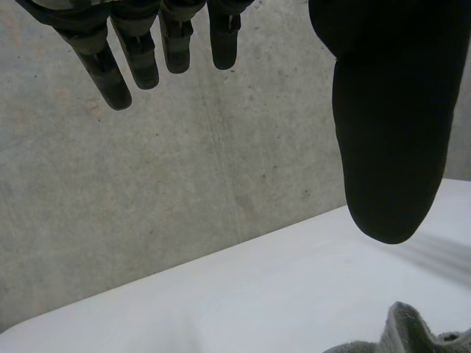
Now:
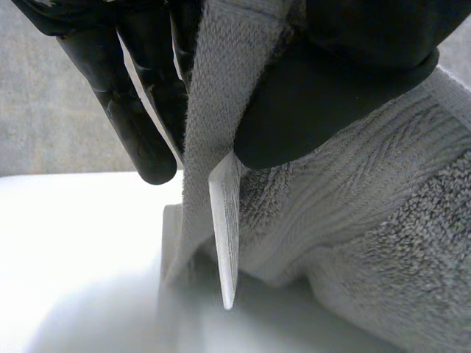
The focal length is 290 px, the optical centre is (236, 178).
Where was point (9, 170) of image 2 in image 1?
[13, 319]
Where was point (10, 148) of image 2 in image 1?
[10, 300]
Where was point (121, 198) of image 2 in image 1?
[118, 324]
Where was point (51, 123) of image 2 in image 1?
[43, 267]
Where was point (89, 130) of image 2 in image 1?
[77, 262]
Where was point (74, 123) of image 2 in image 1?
[63, 261]
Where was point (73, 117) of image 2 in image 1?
[61, 256]
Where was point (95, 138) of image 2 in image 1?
[84, 267]
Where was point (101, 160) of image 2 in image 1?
[94, 284]
